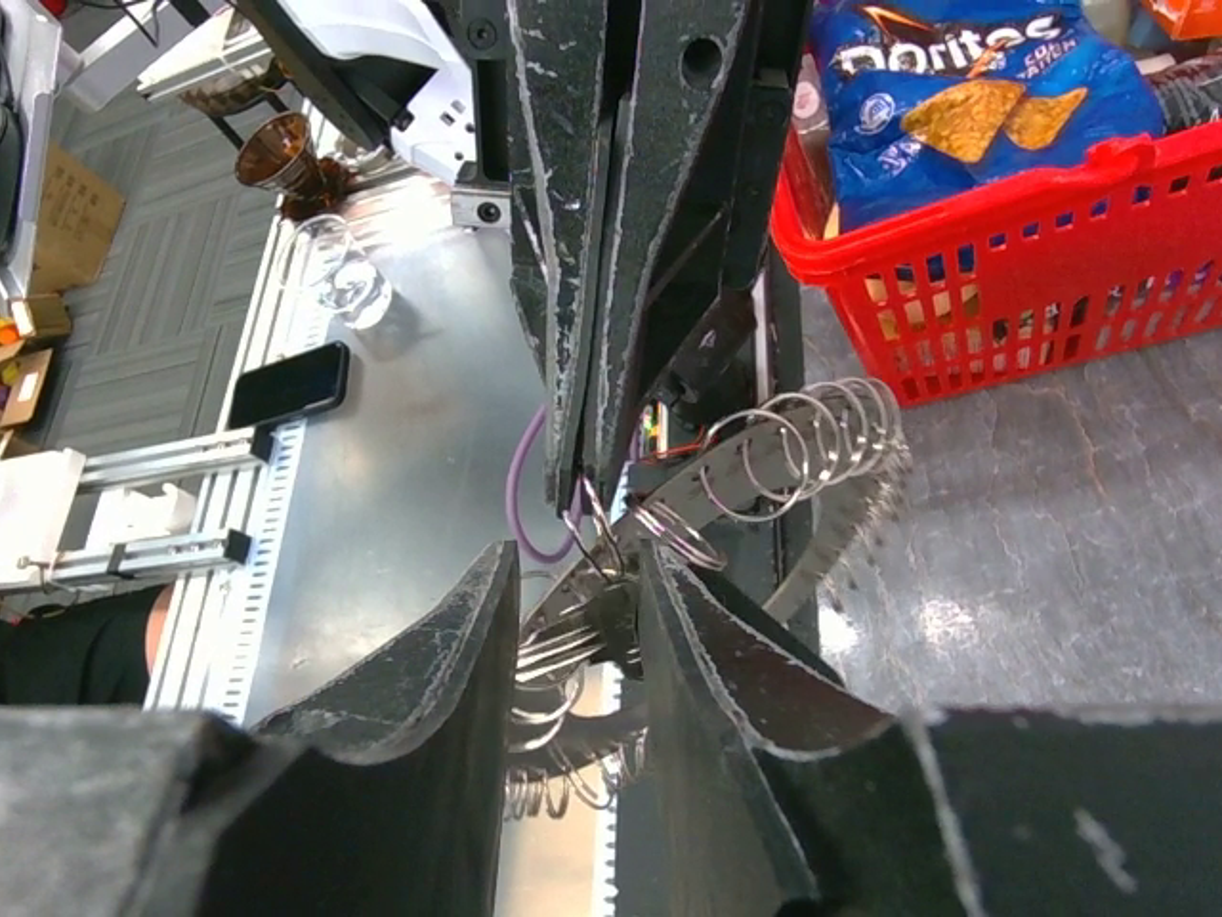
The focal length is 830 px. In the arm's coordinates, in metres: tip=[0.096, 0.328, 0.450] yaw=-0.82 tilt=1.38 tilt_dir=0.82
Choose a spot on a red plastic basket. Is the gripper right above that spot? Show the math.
Red plastic basket: at (1219, 224)
Spot straight below the gripper: (840, 787)
Offset right in the picture ≈ 0.239 m
Offset up in the picture ≈ 0.238 m
Picture right, in the arm's axes = (cos(yaw), sin(yaw)) = (cos(-0.82), sin(-0.82)) = (0.682, -0.731)
Picture up, in the arm's axes = (-sin(yaw), cos(yaw)) = (0.731, 0.682)
Move = offset right × picture right + offset up × picture up = 0.239 × (0.682, -0.731) + 0.238 × (0.731, 0.682) = (0.337, -0.012) m
Goal = tip + move = (0.096, 0.328) + (0.337, -0.012) = (0.433, 0.316) m
Length of the move = √(0.337² + (-0.012)²) = 0.337 m
Lined up (within 0.02 m)? 0.337 ≥ 0.02, so no
